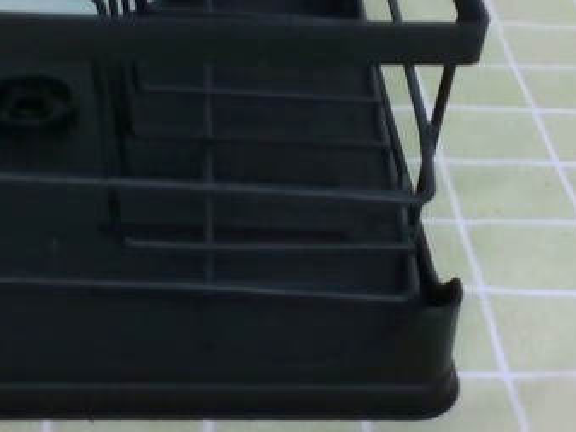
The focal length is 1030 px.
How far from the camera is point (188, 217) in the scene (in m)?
0.378

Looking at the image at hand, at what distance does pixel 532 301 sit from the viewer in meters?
0.374

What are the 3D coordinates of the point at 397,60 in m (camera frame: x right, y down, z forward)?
(0.027, -0.039, 0.259)

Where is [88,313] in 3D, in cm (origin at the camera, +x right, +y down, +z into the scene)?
(-6.5, 3.2, 33.3)

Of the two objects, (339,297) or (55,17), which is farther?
(339,297)

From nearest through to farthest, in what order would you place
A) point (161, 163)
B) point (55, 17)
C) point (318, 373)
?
point (55, 17), point (318, 373), point (161, 163)

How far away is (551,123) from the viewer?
46.5cm

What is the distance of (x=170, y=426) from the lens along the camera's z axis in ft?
1.035

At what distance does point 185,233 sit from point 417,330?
98 mm

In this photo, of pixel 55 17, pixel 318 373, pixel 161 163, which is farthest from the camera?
pixel 161 163

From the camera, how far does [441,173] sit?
0.430m

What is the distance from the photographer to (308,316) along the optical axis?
1.108 ft

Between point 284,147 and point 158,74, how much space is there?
2.90 inches

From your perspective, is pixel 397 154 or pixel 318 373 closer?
pixel 318 373

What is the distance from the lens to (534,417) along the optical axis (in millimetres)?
332

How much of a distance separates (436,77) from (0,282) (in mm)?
235

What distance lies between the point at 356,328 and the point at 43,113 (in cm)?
16.8

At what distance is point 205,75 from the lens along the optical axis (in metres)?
0.458

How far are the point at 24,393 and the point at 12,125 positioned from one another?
0.137 meters

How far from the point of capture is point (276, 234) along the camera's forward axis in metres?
0.374

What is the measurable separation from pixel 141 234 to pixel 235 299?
0.158 feet

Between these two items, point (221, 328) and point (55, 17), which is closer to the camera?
point (55, 17)

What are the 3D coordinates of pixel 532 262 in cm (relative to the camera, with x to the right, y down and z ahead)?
(9.1, 1.7, 39.1)
